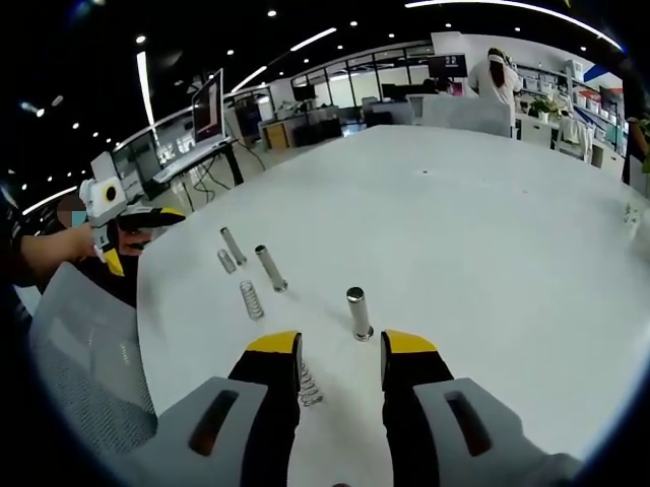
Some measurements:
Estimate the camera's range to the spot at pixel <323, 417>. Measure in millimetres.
115 mm.
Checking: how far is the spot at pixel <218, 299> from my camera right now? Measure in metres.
0.235 m.
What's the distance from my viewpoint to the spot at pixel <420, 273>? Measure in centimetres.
20.7 cm.
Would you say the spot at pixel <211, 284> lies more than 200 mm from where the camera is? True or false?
True.
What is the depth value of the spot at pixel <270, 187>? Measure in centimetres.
52.9 cm.
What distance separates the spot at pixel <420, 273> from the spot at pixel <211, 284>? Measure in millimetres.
266 mm.
